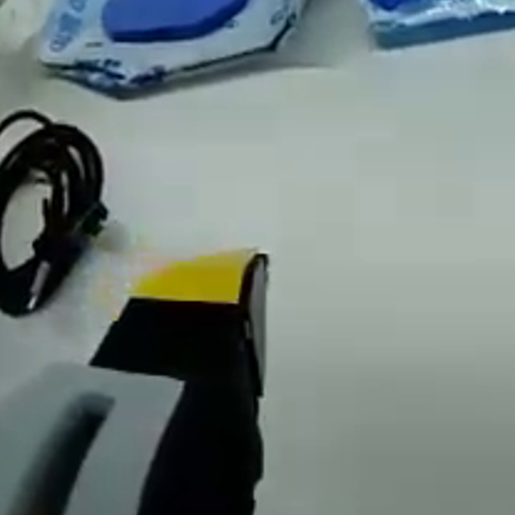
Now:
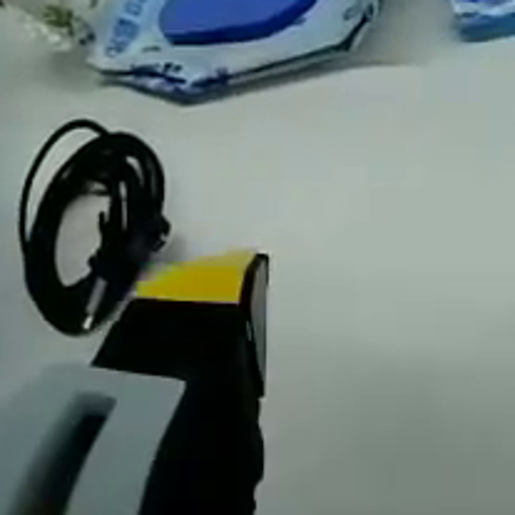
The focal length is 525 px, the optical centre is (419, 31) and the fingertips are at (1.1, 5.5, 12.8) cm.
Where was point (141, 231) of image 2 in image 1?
[80, 216]
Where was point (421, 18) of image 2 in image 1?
[340, 25]
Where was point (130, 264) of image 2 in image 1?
[72, 248]
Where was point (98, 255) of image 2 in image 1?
[41, 239]
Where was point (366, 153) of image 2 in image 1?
[287, 148]
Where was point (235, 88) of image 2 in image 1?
[169, 85]
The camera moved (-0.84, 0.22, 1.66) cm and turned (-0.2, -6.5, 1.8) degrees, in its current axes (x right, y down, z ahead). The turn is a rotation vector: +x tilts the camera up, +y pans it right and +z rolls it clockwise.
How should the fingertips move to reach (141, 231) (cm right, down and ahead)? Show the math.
Same point in image 1: (80, 216)
Lens distortion: too large to triangulate
Depth by eye ≈ 18.3 cm
Right of the camera ≈ -11.4 cm
Down from the camera ≈ 8.2 cm
From the fingertips = (right, down, depth) - fingertips = (-11.4, 8.2, 18.3) - (1.1, 5.5, 12.8) = (-12.5, 2.7, 5.5) cm
Between the fingers? no
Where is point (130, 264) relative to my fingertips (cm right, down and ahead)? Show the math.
Same point in image 1: (72, 248)
Lens distortion: too large to triangulate
Depth by eye ≈ 18.0 cm
Right of the camera ≈ -12.1 cm
Down from the camera ≈ 9.8 cm
From the fingertips = (right, down, depth) - fingertips = (-12.1, 9.8, 18.0) - (1.1, 5.5, 12.8) = (-13.2, 4.3, 5.2) cm
Between the fingers? no
